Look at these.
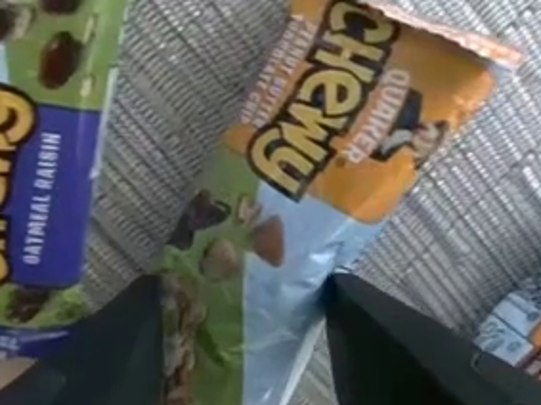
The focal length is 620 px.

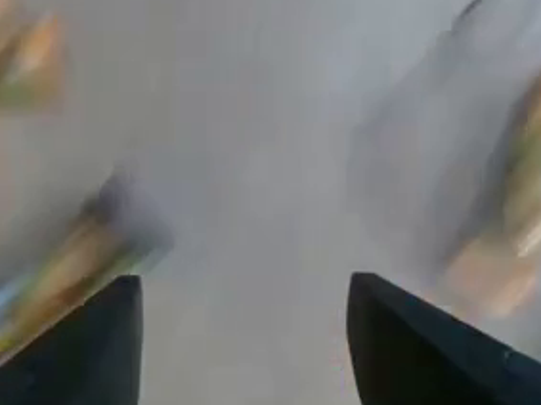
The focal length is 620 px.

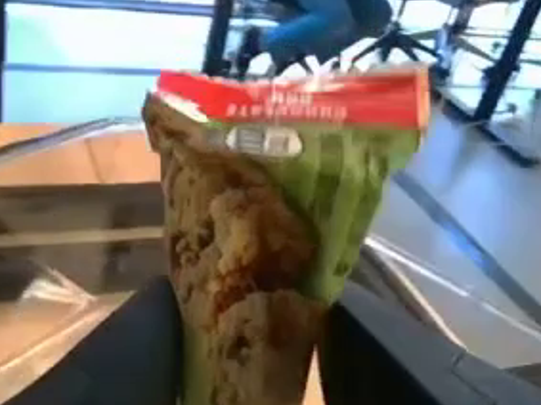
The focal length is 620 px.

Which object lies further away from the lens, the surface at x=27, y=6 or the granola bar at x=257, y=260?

the surface at x=27, y=6

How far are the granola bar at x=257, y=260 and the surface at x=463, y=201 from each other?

~2.614 m

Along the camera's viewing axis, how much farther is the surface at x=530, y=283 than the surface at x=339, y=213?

~2.124 m

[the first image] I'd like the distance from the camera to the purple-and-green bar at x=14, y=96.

~0.086 m

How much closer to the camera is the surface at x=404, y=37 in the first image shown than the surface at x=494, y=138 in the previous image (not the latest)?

0.246 m

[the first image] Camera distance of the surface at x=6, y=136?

~0.087 m

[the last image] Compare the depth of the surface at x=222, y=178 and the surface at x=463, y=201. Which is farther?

the surface at x=463, y=201

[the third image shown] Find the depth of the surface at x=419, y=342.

~0.079 m

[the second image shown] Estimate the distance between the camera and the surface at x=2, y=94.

~0.264 m

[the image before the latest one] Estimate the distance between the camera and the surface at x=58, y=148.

~0.275 m

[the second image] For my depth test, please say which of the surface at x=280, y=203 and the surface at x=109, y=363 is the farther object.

the surface at x=280, y=203

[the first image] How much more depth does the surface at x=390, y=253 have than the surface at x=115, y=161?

~0.022 m

